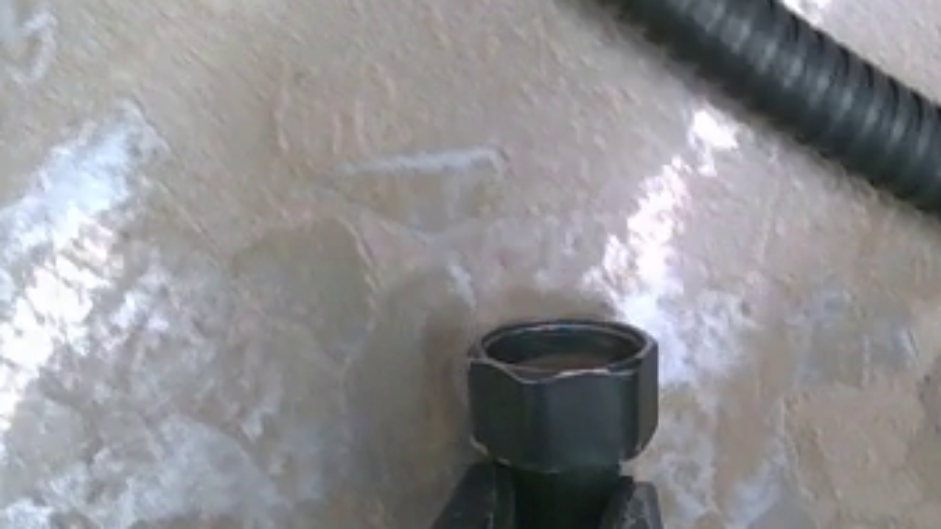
- depth from camera for the knurled hose nut
Measure in cm.
= 12.7
- Looking at the picture, what's the actual width of the knurled hose nut (cm)?
= 2.3
